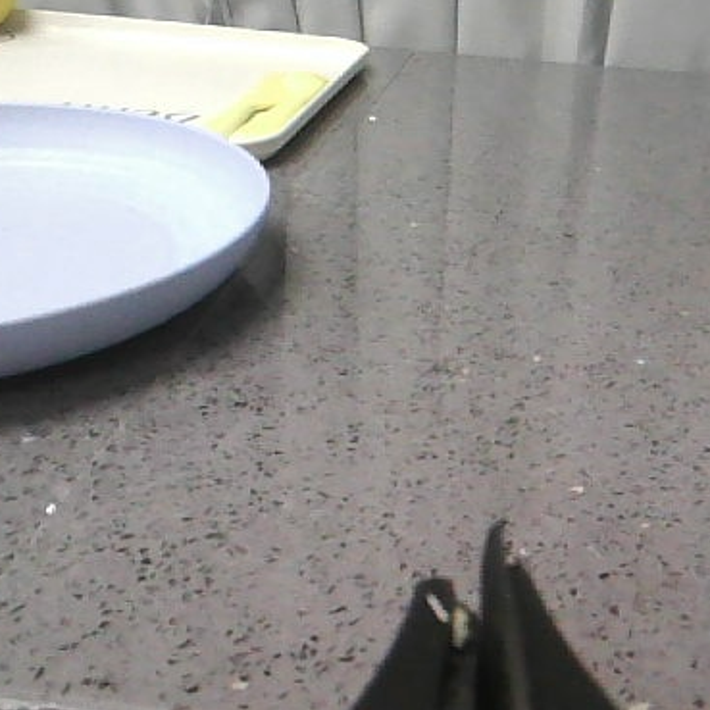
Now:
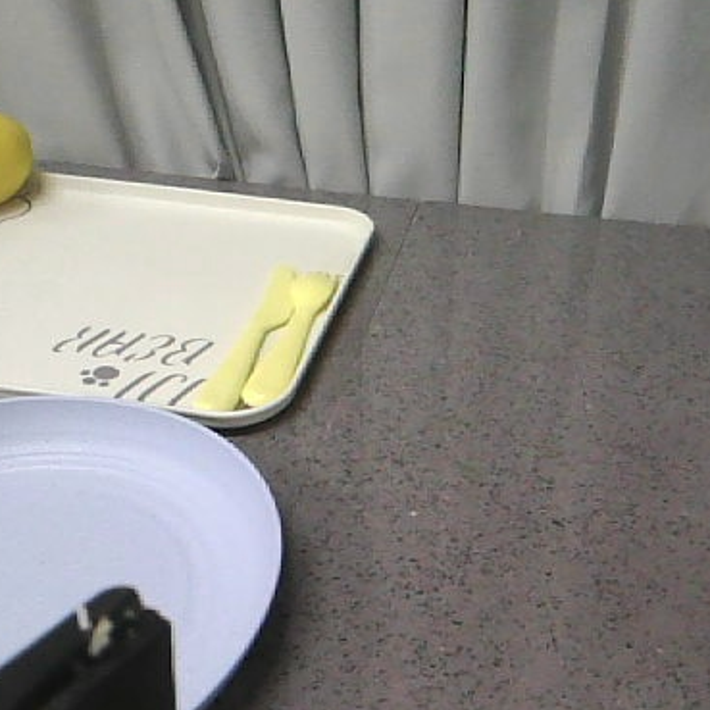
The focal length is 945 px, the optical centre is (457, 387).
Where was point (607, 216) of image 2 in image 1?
[609, 63]
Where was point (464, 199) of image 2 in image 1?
[463, 49]
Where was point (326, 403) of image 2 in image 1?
[318, 158]
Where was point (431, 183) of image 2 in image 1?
[429, 31]
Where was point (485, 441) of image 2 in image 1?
[489, 186]
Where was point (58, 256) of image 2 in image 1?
[39, 64]
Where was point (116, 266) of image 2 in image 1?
[99, 70]
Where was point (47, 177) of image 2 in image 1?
[31, 14]
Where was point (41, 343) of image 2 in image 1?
hidden
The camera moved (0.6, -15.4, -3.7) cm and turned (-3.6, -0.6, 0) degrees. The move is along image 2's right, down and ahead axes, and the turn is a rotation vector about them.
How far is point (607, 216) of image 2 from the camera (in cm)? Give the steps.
Match in image 1: (609, 63)
Lens distortion: small
With the camera's turn undone = (609, 63) rotated by (3.6, 0.6, 0) degrees = (623, -6)
Disparity in y = -6 - 216 = -222 px
Pixels from centre = -6 - 387 = -393 px
Depth = (focal length × move down - pixels from centre × move ahead) / disparity = (945 × (-15.4) - (-393) × (-3.7)) / (-222) = (-14553 - 1454.1) / (-222) = -16007.1 / (-222) = 72.1 cm
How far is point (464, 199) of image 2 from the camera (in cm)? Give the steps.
Match in image 1: (463, 49)
Lens distortion: small
With the camera's turn undone = (463, 49) rotated by (3.6, 0.6, 0) degrees = (473, -20)
Disparity in y = -20 - 199 = -219 px
Pixels from centre = -20 - 387 = -407 px
Depth = (focal length × move down - pixels from centre × move ahead) / disparity = (945 × (-15.4) - (-407) × (-3.7)) / (-219) = (-14553 - 1505.9) / (-219) = -16058.9 / (-219) = 73.3 cm
